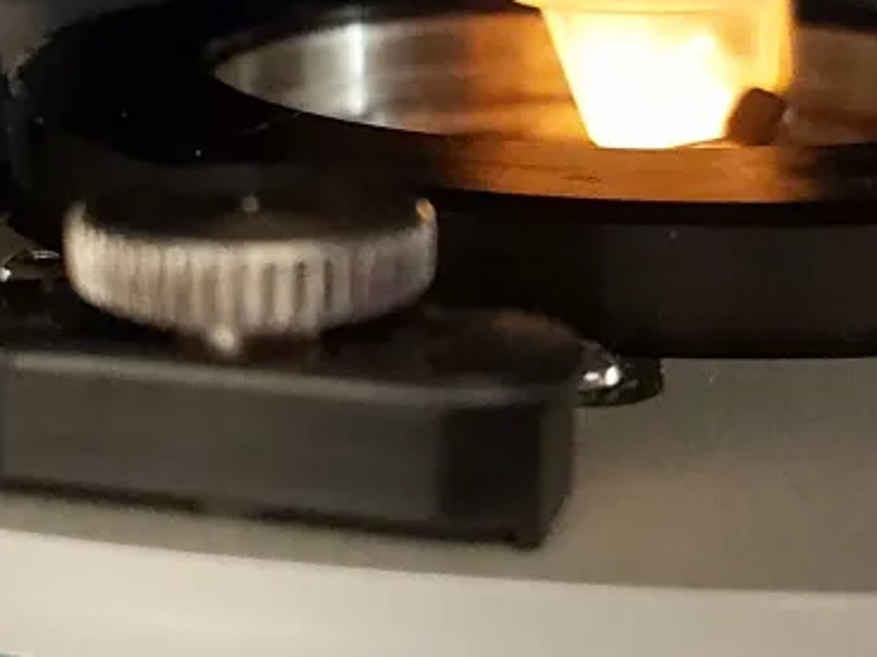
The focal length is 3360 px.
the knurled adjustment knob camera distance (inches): 5
